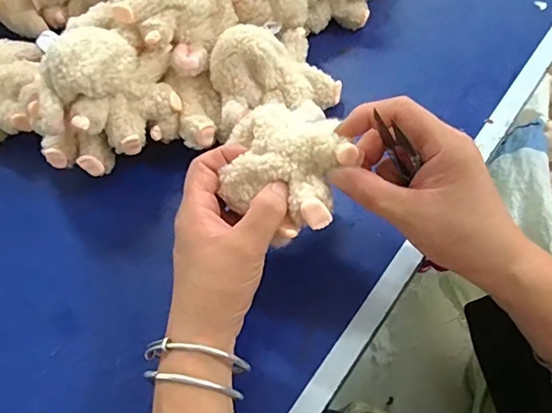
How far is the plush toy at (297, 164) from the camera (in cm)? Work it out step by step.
Opposite edges: (281, 103), (281, 247)
Real size ≈ 9.6 cm
Size in the image = 247 − 103 = 144 px
Focal length ≈ 490 px
Depth = focal length × real size ÷ size in the image = 490 × 9.6 ÷ 144 = 32.7 cm
